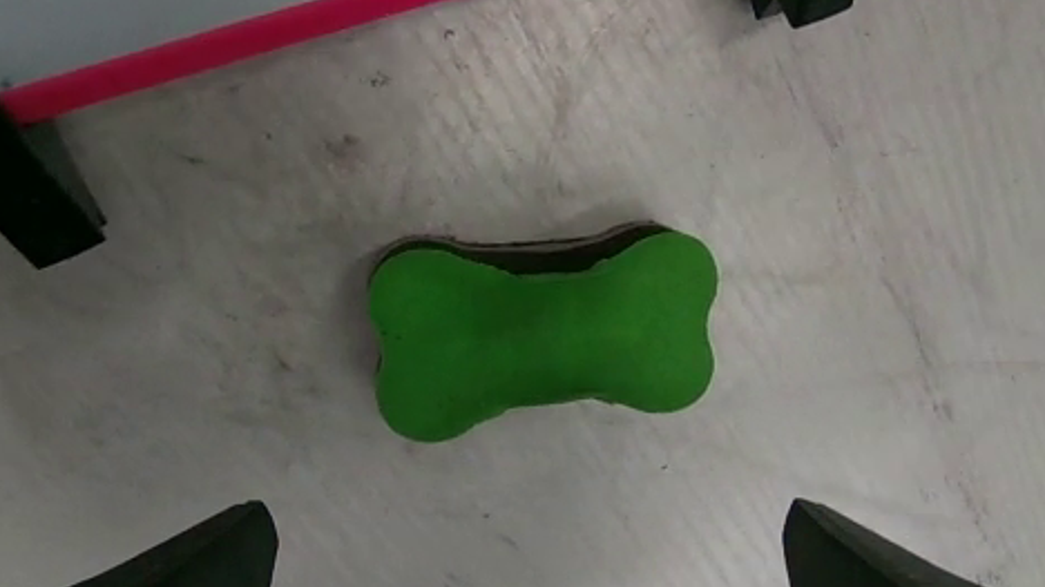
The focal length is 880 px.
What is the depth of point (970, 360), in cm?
22.5
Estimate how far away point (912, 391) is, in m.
0.224
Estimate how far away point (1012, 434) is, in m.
0.236
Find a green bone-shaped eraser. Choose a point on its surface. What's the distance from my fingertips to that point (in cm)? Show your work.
Where the fingertips would meet: at (526, 523), depth ≈ 14.9 cm
Green bone-shaped eraser: at (543, 331), depth ≈ 17.9 cm
Forward = object depth - fingertip depth = 17.9 - 14.9 = 3.0 cm
Right of the fingertips ≈ 0.3 cm
Down from the fingertips ≈ -3.6 cm
Straight-line distance = √(forward² + right² + down²) = √(3.0² + 0.3² + (-3.6)²) = 4.7 cm
